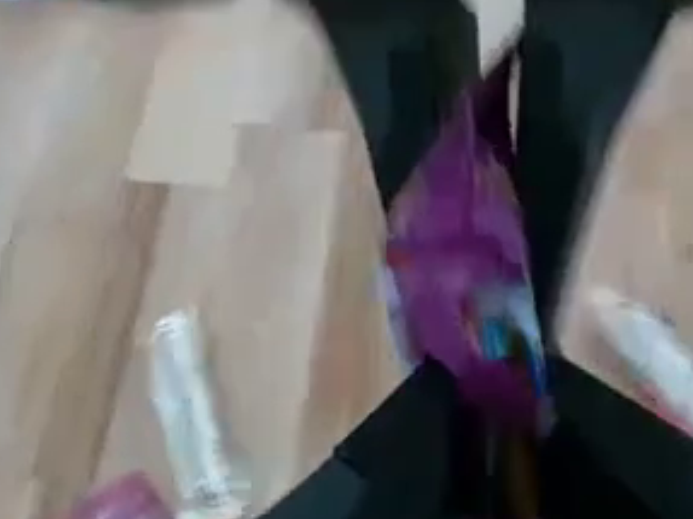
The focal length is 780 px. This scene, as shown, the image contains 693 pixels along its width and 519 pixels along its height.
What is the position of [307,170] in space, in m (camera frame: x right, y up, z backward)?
(-0.015, 0.038, -0.335)

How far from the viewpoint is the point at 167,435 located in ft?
0.956

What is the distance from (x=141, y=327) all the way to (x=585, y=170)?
0.230 meters

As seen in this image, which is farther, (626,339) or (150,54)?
(150,54)

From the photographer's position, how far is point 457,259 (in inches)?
3.97

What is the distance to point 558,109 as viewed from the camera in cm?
11.6

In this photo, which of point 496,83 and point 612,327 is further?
point 612,327

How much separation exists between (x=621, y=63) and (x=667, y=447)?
64 mm

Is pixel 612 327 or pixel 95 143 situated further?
pixel 95 143

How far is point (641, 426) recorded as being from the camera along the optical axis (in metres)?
0.078

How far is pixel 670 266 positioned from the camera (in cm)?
30.4

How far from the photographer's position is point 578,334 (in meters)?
0.295

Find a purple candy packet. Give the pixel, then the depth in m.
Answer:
(459, 278), 0.099 m

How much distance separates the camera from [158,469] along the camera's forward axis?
287 mm

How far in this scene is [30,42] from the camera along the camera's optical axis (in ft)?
1.231

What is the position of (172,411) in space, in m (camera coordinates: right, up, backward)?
(-0.062, -0.056, -0.294)
